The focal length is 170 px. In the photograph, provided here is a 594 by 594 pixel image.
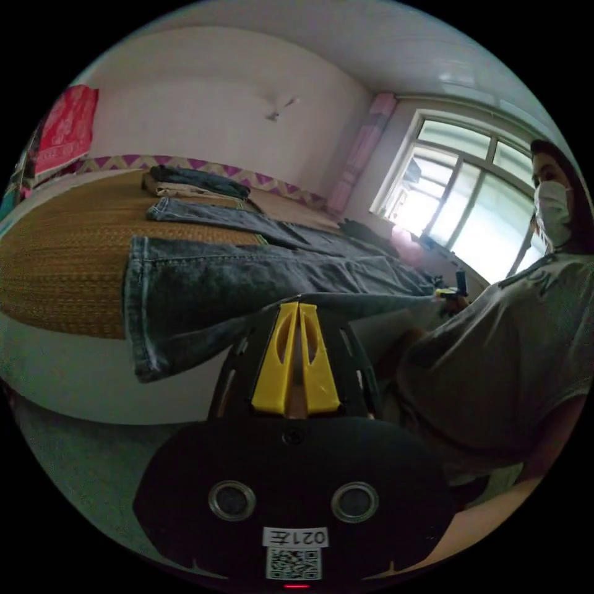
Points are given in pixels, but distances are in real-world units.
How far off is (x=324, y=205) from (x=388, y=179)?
3.103 ft

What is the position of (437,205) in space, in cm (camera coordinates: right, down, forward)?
(136.3, -95.4, 124.1)

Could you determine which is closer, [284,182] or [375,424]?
[375,424]

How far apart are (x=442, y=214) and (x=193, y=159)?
2.555 m

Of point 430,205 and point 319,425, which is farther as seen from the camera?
point 430,205

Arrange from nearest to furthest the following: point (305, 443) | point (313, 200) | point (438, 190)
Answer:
point (305, 443)
point (438, 190)
point (313, 200)

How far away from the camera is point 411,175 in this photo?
4.536 ft

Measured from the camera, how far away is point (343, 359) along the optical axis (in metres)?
0.079

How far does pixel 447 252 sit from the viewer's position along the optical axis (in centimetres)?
120.5

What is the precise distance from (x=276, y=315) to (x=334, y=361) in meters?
0.047

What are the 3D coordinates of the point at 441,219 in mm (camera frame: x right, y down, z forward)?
(1351, -792, 1223)

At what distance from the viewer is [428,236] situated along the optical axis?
4.398 feet

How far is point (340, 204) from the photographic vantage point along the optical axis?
196.7 cm

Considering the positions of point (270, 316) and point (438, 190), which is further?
point (438, 190)

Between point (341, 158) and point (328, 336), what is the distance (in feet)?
8.663

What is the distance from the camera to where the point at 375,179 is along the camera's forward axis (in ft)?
5.270

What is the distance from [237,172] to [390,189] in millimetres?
1699

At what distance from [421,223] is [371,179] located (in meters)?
0.774

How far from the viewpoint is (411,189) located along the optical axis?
4.738ft

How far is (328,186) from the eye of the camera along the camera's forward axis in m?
2.050

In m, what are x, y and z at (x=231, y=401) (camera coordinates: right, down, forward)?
(-0.028, 0.040, 0.061)

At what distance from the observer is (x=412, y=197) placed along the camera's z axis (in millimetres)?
1454

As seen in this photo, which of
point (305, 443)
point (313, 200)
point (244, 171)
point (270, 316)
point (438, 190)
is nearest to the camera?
point (305, 443)
